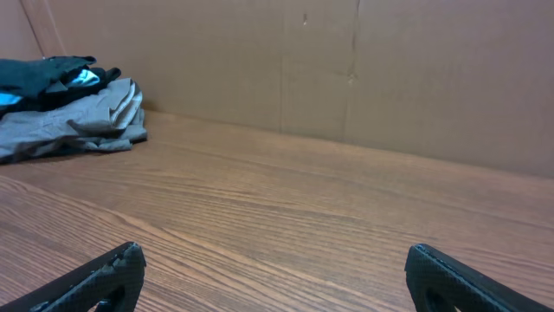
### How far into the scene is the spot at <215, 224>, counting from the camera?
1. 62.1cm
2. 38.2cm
2

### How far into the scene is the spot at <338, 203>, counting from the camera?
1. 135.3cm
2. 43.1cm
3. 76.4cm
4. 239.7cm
2

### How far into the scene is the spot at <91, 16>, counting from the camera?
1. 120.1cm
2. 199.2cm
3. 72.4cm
3

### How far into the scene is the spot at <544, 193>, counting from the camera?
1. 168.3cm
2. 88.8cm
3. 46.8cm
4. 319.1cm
3

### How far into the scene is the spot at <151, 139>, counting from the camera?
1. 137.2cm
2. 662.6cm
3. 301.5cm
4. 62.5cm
4

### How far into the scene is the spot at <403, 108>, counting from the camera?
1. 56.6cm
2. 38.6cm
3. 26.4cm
1

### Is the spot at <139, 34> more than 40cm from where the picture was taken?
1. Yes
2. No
1

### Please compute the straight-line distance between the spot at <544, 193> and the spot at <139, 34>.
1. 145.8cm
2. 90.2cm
2

